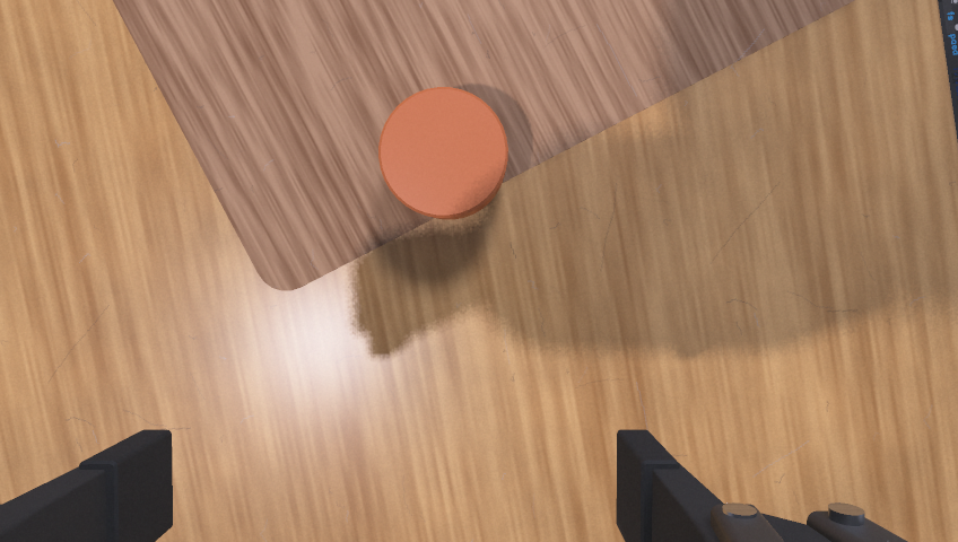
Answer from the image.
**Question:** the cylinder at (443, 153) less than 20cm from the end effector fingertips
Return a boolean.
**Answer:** true

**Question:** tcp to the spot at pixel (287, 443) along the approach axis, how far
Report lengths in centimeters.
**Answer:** 10.6

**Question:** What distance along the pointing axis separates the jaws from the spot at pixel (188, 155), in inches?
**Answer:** 4.1

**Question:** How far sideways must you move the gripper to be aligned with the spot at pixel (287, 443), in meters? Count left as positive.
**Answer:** 0.055

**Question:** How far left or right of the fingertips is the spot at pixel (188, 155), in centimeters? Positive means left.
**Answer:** 9.1

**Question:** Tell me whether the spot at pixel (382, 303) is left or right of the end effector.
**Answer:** left

